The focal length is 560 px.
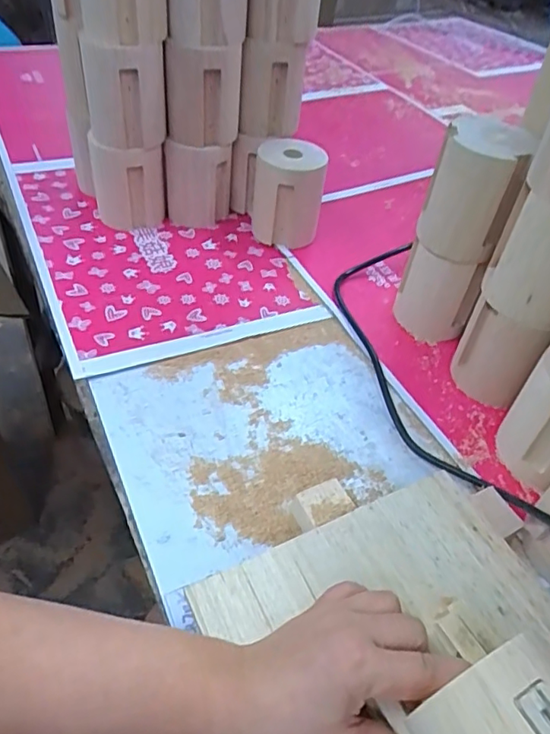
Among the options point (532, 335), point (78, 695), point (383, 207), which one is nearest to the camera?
point (78, 695)

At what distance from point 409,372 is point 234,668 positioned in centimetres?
34.2

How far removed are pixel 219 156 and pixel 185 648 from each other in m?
0.54

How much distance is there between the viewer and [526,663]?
24.7cm

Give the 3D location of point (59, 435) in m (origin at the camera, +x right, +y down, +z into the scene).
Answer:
(-0.481, 0.152, 1.243)

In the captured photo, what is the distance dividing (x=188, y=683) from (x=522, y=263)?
14.55 inches

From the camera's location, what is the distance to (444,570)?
1.205 feet

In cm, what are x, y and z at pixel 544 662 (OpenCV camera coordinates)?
(12.1, 13.3, 25.1)

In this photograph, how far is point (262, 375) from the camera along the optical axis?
1.713ft

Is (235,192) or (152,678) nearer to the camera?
(152,678)

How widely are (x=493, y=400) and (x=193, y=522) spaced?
0.985 ft

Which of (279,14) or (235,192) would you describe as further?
(235,192)

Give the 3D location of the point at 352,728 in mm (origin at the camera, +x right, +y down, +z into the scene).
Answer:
(38, 174, 269)

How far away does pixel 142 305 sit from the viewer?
1.883ft

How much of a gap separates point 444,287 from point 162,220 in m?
0.35

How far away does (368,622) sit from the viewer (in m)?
0.29

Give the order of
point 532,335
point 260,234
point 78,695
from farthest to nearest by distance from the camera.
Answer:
point 260,234 → point 532,335 → point 78,695

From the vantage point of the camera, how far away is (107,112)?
2.053ft

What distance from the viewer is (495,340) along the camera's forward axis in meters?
0.49

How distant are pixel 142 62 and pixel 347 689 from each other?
58.6 centimetres

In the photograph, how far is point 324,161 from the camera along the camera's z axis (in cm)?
63.5

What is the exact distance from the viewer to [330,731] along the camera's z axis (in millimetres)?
259
